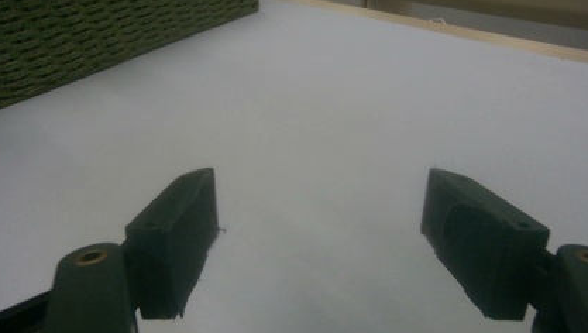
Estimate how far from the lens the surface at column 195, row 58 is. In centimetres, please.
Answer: 38.0
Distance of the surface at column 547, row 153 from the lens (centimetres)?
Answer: 23.0
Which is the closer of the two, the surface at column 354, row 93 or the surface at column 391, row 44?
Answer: surface at column 354, row 93
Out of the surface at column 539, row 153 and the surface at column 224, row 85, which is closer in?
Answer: surface at column 539, row 153
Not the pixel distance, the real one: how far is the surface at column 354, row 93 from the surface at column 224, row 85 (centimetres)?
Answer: 13.7
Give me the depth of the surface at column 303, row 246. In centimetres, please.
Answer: 18.3
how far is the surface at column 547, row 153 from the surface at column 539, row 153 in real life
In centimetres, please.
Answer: 0.6
